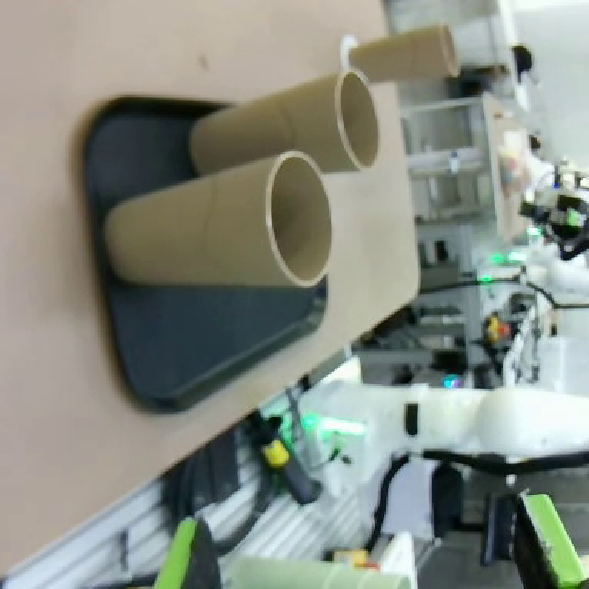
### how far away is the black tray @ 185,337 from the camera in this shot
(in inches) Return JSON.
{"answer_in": 19.1}

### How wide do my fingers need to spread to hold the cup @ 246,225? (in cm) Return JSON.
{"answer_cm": 7.4}

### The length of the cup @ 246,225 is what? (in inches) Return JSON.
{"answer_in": 6.5}

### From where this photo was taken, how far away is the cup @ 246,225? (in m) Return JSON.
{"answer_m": 0.323}

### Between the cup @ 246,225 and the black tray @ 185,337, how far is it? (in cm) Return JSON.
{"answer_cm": 19.2}

